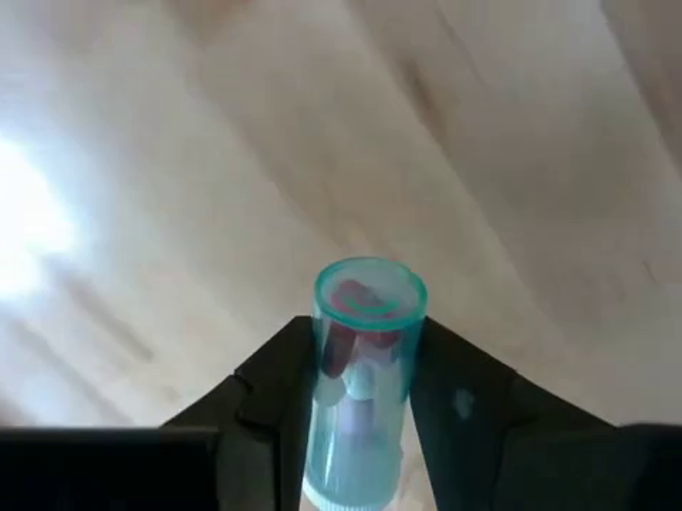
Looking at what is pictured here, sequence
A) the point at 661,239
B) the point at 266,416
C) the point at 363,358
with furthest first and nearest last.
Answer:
the point at 661,239
the point at 363,358
the point at 266,416

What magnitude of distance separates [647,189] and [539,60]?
40mm

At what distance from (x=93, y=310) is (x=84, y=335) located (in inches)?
0.59

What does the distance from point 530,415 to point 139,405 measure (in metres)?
0.168

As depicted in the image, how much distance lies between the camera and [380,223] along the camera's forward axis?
12.6cm

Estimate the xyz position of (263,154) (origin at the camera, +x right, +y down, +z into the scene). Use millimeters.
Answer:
(-21, -27, 122)

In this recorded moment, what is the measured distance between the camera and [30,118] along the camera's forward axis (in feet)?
0.423

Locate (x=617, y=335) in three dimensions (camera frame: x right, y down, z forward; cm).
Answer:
(7.6, 2.2, 12.9)

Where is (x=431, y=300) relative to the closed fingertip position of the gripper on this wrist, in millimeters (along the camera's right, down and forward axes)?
(20, -7, 25)

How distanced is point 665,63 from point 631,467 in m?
0.091

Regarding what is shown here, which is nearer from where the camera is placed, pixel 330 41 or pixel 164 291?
pixel 330 41

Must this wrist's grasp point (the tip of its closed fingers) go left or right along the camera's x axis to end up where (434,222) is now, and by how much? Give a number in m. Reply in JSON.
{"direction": "right", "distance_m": 0.019}

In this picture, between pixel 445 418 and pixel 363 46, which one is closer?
pixel 445 418

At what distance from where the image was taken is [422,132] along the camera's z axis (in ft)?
0.367

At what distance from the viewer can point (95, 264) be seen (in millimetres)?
152

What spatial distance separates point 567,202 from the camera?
0.114 meters

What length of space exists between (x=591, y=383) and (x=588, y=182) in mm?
63

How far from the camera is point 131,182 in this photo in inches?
5.26

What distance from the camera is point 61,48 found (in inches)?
4.62

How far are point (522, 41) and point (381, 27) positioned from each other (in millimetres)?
30

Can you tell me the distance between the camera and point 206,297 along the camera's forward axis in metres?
0.150

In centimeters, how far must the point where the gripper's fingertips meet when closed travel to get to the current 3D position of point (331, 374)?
1.8

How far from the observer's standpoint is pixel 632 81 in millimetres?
99

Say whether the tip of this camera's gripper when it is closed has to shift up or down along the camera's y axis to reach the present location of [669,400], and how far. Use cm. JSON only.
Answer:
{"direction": "down", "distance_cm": 2.2}

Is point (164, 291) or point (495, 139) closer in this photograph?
point (495, 139)

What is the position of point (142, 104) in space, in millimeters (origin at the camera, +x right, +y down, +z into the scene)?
(-53, -41, 121)

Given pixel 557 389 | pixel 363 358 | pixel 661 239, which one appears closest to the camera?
pixel 363 358
